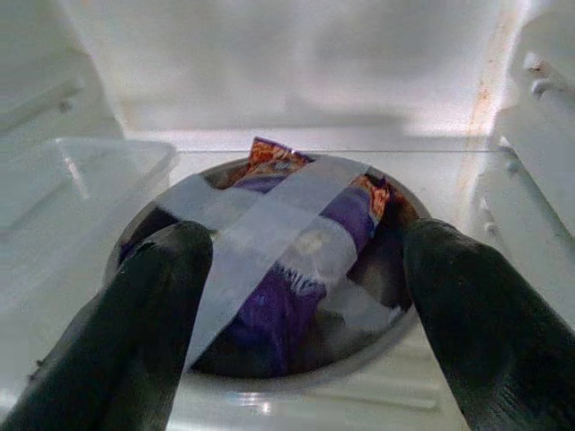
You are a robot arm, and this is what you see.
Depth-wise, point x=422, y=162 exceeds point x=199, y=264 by 23.0cm.
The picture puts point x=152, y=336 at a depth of 6.4cm.
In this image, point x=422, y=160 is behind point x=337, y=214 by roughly 13.5cm.
